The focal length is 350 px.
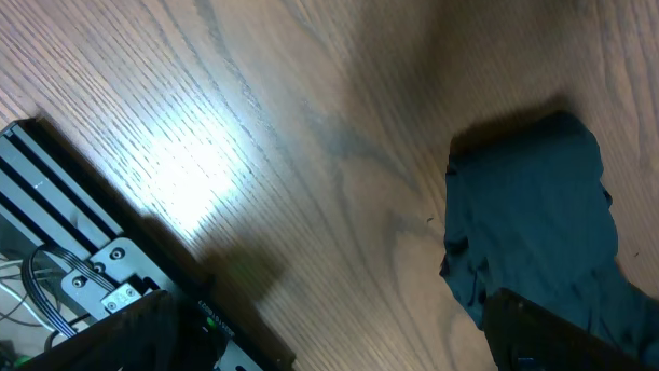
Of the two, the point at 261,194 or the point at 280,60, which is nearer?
the point at 280,60

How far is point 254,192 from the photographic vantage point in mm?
292

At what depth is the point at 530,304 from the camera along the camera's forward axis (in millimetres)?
79

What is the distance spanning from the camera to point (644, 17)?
0.280 m

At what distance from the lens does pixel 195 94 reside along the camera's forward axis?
267 millimetres

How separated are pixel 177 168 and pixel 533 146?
28.4 cm

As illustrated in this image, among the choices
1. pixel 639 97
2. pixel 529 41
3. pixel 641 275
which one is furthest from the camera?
pixel 641 275

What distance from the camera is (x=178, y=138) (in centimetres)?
27.5

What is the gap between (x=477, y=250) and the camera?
0.291 m

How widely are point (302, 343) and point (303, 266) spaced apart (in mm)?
83

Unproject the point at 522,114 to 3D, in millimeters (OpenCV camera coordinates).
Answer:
(164, -60, 294)

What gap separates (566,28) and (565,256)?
186 mm

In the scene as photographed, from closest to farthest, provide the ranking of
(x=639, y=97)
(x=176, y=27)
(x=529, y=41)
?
(x=176, y=27)
(x=529, y=41)
(x=639, y=97)

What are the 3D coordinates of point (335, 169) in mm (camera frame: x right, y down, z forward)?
(5, -13, 293)

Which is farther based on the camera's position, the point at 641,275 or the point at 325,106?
the point at 641,275

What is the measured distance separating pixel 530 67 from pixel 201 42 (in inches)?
10.26

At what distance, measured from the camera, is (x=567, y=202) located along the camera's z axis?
0.278 meters

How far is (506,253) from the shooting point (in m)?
0.285

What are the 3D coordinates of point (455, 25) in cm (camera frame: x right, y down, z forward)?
(9.8, -12.5, 26.9)

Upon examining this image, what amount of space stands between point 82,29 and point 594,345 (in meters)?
0.323

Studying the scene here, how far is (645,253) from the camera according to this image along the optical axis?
345 millimetres

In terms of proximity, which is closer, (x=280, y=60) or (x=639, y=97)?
(x=280, y=60)

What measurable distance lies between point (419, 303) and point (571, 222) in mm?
149
